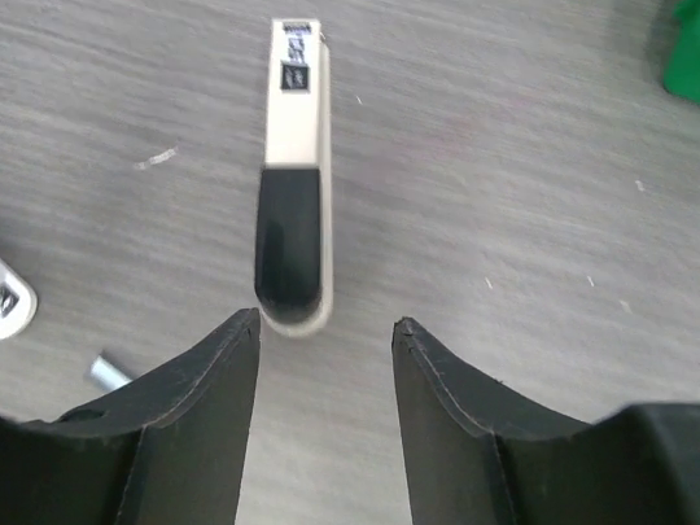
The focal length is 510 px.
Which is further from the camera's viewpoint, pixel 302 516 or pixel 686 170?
pixel 686 170

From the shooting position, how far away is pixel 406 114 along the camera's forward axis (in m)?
0.271

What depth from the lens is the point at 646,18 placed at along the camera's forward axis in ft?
0.914

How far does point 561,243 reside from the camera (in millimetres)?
264

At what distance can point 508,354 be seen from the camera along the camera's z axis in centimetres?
25.8

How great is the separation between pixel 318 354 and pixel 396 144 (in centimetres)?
11.6

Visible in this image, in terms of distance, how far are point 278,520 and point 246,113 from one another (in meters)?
0.208

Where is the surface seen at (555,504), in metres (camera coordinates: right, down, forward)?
(0.021, 0.024, 0.051)

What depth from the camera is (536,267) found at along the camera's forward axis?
26.3 cm

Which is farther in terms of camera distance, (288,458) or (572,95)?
(572,95)

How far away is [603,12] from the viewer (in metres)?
0.279

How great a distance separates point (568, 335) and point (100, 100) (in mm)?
275

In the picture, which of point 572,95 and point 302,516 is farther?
point 572,95

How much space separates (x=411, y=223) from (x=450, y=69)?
0.285 feet

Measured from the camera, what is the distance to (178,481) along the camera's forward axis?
74 mm

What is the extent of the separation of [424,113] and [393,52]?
3.8cm

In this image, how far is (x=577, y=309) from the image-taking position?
26.1 cm

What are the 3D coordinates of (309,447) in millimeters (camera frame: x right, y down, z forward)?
(-20, 92, 250)

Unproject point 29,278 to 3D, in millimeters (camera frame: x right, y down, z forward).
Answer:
(-167, 8, 257)

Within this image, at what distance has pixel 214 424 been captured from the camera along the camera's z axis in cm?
9.6

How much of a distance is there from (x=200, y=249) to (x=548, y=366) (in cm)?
18.7
